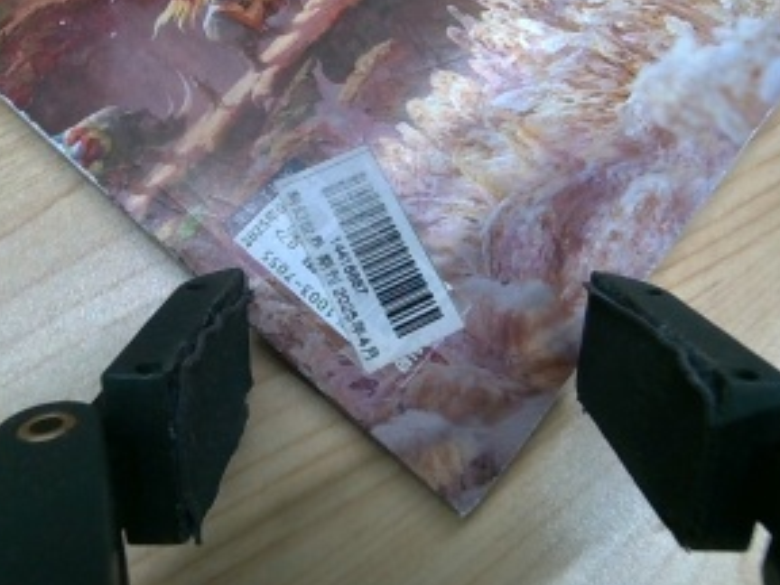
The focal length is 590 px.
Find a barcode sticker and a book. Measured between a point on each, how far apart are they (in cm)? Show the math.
Barcode sticker: at (383, 285), depth ~ 10.9 cm
Book: at (423, 134), depth ~ 11.7 cm
Gap across the image ~ 3.1 cm
Depth gap = 11.7 - 10.9 = 0.8 cm
Total distance = sqrt(gap across the image**2 + depth gap**2) = sqrt(3.1**2 + 0.8**2) = 3.2 cm
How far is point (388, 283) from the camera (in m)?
0.109
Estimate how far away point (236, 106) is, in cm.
11.9
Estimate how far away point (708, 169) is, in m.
0.122
